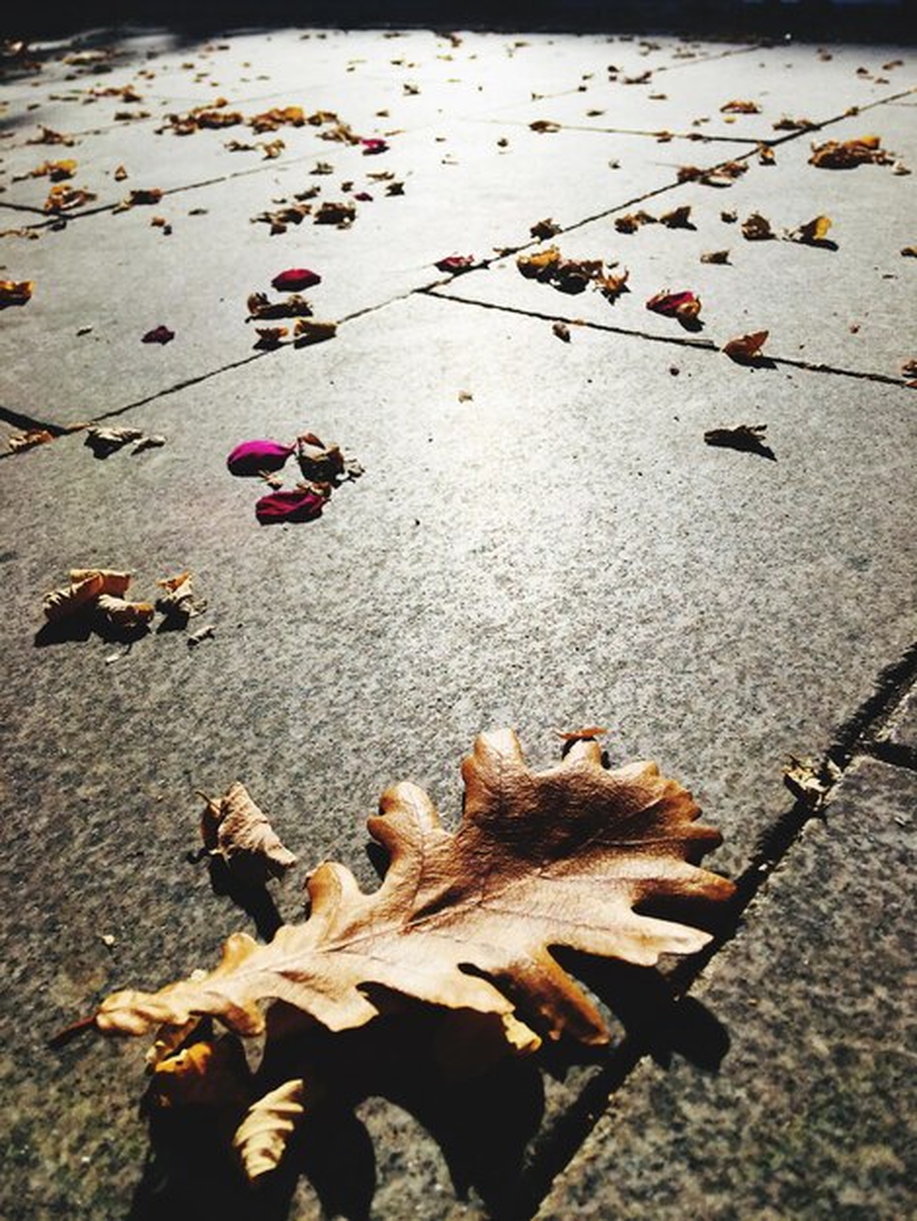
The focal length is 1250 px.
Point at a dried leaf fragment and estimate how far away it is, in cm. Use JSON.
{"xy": [477, 905], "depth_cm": 22.3}
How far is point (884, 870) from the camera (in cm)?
23.0
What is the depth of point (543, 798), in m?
0.241
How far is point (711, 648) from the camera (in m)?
0.281
